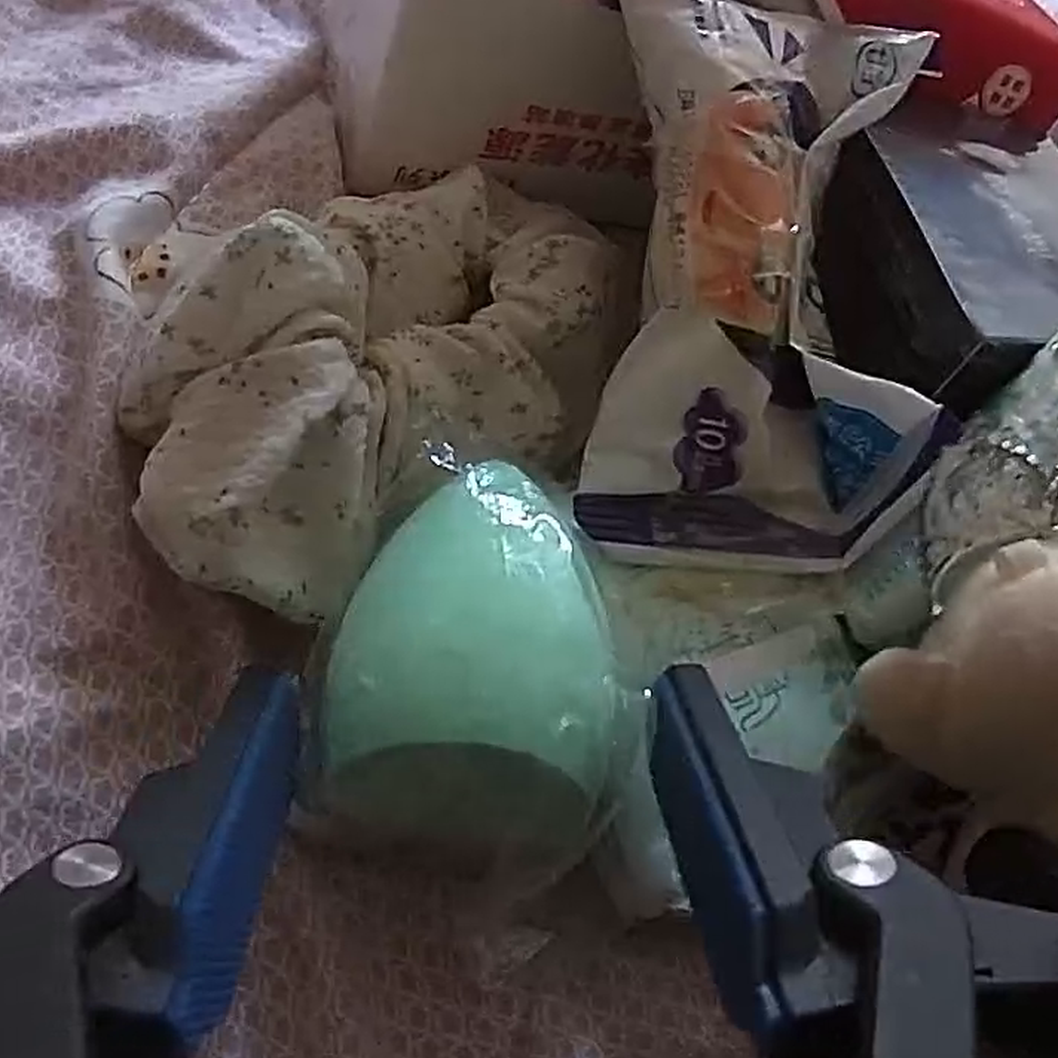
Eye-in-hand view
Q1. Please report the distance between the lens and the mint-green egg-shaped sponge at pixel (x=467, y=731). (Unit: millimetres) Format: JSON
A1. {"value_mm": 109}

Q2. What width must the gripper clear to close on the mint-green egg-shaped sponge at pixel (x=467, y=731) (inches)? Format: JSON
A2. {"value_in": 1.5}

